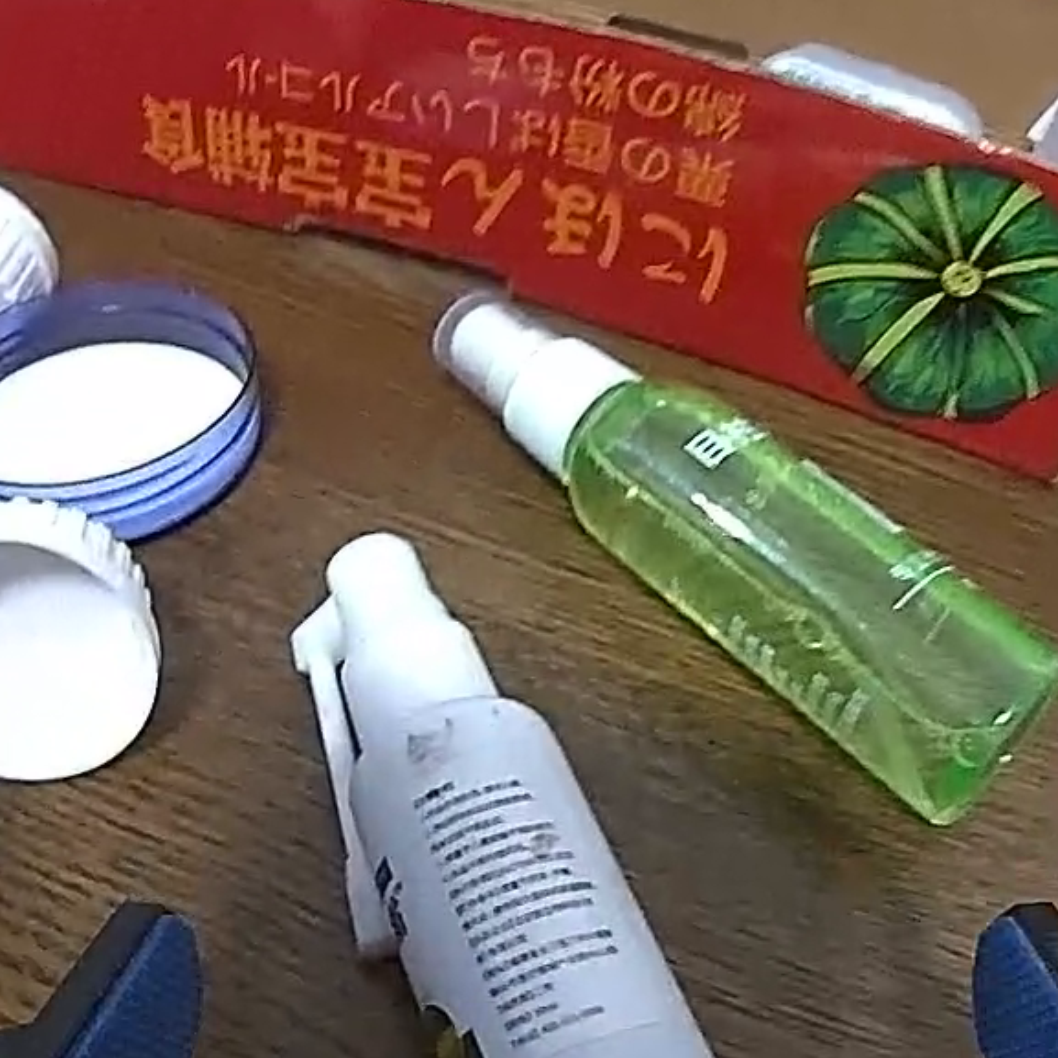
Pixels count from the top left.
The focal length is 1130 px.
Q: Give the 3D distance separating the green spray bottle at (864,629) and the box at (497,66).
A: 13.7 centimeters
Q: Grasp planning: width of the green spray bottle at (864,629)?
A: 3.0 centimeters
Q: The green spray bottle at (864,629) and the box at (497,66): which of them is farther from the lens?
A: the box
